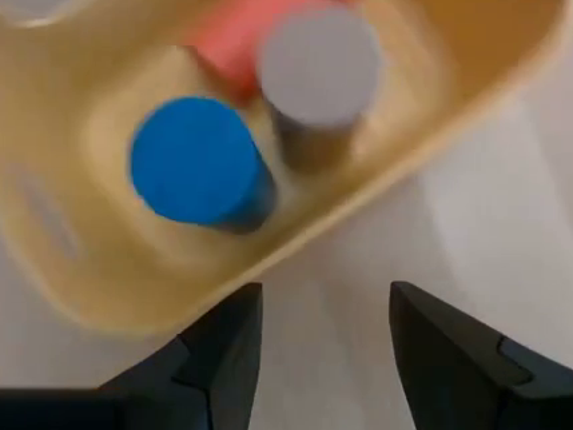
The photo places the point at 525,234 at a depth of 6.1 inches.
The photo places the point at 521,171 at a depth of 6.2 inches.
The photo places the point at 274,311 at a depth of 6.2 inches.
